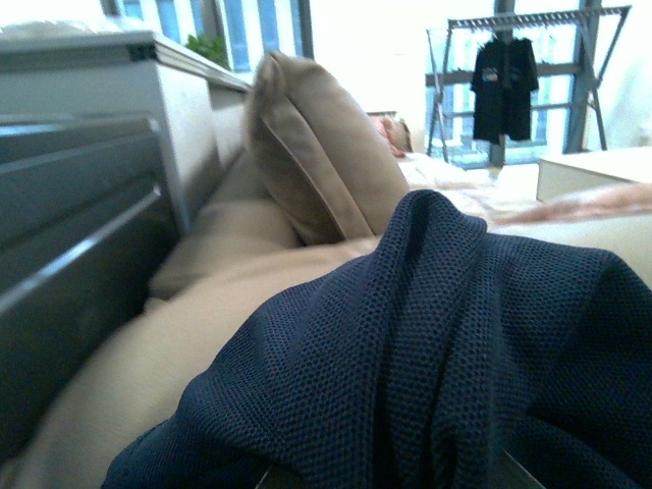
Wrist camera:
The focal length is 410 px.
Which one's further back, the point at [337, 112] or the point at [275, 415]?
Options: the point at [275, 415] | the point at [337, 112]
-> the point at [337, 112]
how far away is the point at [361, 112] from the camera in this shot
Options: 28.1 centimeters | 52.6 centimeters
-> 52.6 centimeters
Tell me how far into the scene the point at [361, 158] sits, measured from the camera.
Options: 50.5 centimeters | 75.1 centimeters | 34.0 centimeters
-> 50.5 centimeters
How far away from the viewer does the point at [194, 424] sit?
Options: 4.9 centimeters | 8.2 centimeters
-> 8.2 centimeters
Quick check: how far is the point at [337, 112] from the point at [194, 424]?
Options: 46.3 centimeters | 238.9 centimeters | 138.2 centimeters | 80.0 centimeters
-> 46.3 centimeters
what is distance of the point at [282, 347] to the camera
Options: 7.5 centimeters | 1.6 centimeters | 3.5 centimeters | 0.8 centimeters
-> 7.5 centimeters
